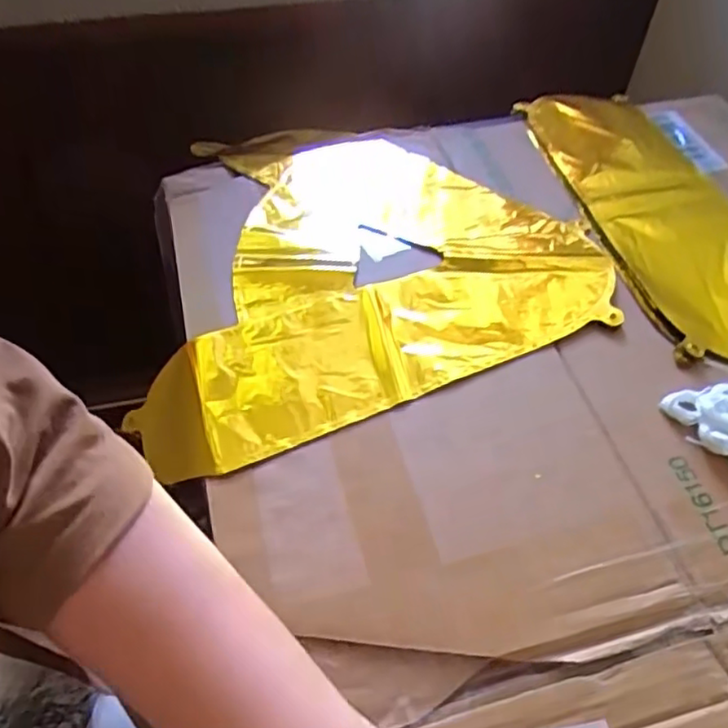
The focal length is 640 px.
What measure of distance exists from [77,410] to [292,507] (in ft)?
0.48

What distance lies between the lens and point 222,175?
1.961ft

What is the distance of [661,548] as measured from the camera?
1.201 ft

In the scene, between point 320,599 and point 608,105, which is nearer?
point 320,599

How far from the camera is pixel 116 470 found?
269 millimetres

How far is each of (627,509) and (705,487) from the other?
2.15 inches

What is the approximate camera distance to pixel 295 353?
17.55 inches

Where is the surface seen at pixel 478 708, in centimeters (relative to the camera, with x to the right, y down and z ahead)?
(5.6, 17.1, 31.3)

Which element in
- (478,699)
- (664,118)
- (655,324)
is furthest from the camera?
(664,118)

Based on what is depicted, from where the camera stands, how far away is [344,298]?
0.48m

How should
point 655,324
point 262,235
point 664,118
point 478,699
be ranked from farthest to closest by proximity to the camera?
point 664,118 > point 262,235 > point 655,324 > point 478,699

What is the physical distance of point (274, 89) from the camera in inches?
24.73

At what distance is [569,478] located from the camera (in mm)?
392

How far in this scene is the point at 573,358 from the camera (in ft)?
1.49

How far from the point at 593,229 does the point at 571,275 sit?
7.6 centimetres

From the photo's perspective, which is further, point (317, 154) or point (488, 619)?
point (317, 154)

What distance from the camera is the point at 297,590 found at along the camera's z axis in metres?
0.34

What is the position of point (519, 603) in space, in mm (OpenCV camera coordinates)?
(84, 129, 342)

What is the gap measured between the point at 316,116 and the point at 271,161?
0.669 ft

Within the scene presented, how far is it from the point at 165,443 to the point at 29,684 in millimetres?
203

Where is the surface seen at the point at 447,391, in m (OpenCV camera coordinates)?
(0.056, 0.019, 0.430)

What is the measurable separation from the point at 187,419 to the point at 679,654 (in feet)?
1.08

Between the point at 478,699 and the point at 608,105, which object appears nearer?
the point at 478,699
